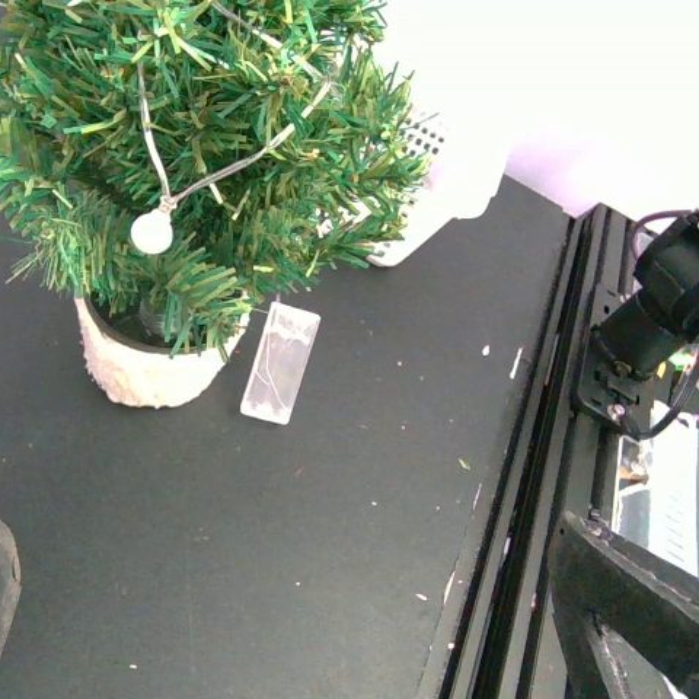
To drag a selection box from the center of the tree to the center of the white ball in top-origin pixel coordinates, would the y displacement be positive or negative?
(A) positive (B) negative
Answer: A
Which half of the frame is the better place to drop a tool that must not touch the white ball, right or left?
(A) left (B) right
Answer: B
